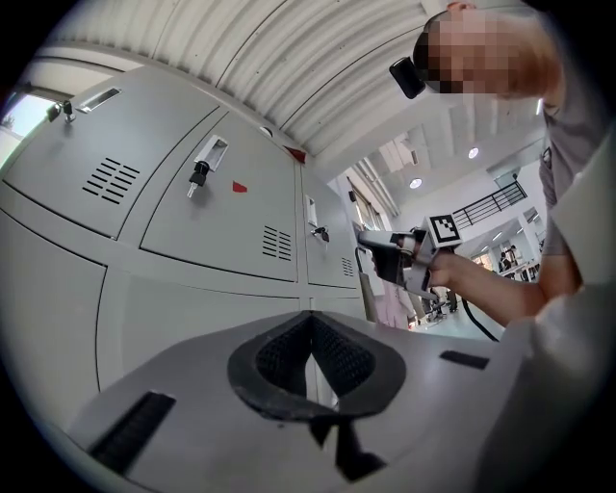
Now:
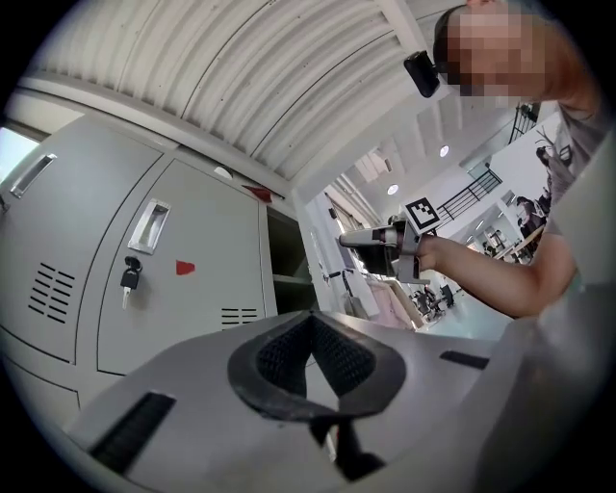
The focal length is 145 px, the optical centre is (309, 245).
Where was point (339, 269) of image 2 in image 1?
[352, 247]
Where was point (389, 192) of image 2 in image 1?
[411, 185]
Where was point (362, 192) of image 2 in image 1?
[384, 181]
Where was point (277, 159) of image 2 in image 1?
[305, 134]
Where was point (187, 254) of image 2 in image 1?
[241, 180]
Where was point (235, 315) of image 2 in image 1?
[274, 235]
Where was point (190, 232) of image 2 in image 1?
[244, 166]
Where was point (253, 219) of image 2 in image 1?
[291, 174]
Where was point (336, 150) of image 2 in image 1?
[364, 132]
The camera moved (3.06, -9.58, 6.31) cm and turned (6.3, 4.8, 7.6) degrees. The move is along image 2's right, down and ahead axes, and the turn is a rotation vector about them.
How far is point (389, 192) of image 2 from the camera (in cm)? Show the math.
Same point in image 1: (411, 185)
Lens distortion: too large to triangulate
Estimated depth ~ 435.0 cm
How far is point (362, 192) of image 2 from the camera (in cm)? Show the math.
Same point in image 1: (384, 181)
Lens distortion: too large to triangulate
Estimated depth ~ 456.7 cm
